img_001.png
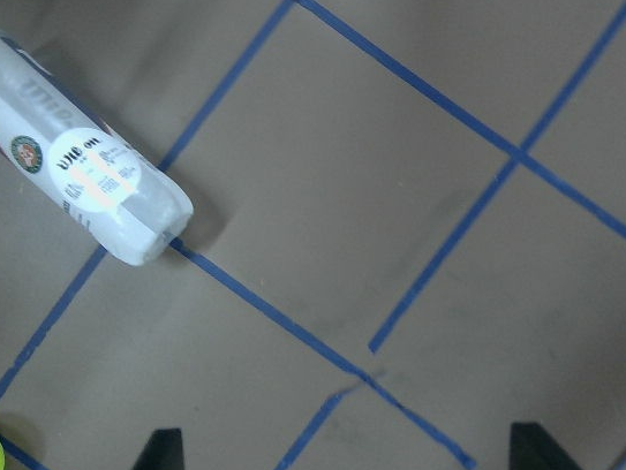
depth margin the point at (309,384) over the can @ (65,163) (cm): 7.4
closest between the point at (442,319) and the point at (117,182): point at (117,182)
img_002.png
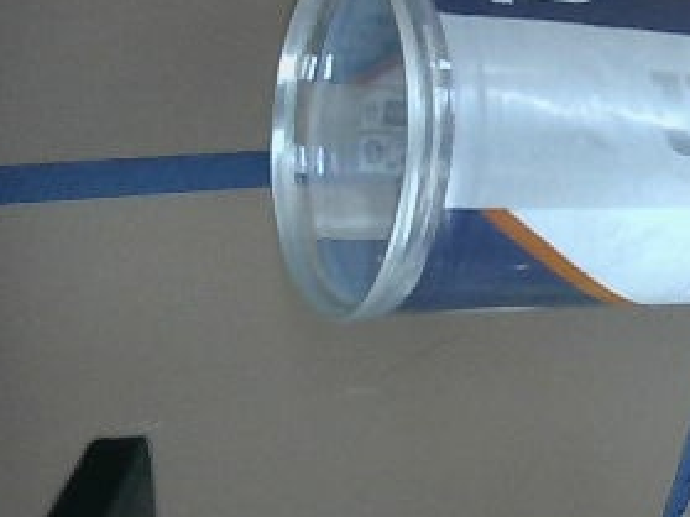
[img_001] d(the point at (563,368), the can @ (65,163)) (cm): 44.1
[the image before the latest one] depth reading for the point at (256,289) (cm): 46.7
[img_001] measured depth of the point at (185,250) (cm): 46.7
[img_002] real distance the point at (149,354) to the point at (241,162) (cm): 5.7
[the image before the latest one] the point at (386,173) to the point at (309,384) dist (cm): 19.6
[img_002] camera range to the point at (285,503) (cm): 34.1
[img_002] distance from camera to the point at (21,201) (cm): 26.5
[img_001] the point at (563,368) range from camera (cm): 46.7
